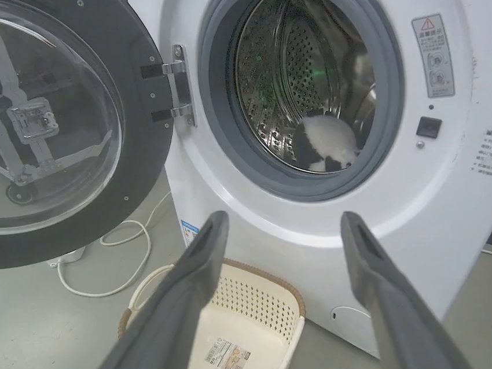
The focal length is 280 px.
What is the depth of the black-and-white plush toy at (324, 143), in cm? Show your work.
Real span ≈ 14.7 cm
Endpoints: (292, 143), (356, 143)
Apparent span = 356 − 292 = 64 px
Depth = focal length × real span / apparent span = 280 × 14.7 / 64 = 64.3 cm
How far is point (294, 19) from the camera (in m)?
0.701
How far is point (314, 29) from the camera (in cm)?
69.4
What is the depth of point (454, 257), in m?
0.357
